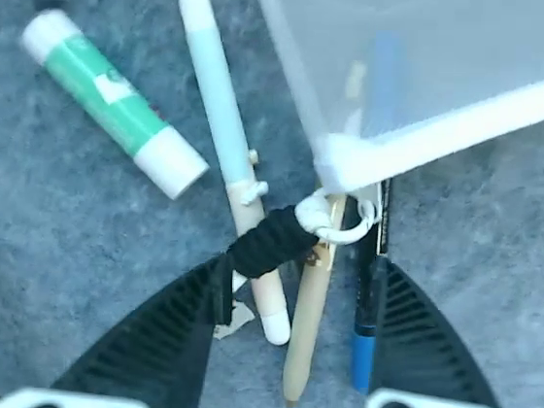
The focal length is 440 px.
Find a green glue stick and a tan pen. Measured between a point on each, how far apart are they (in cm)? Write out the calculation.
Green glue stick: pixel (53, 40), depth: about 16.4 cm
Tan pen: pixel (317, 267), depth: about 16.9 cm
Difference across the image: about 13.1 cm
Depth difference = 16.9 - 16.4 = 0.5 cm
Straight-line distance = sqrt(difference across the image^2 + depth difference^2) = sqrt(13.1^2 + 0.5^2) = 13.1 cm
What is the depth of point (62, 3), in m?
0.173
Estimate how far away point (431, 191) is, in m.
0.163
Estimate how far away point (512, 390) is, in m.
0.175
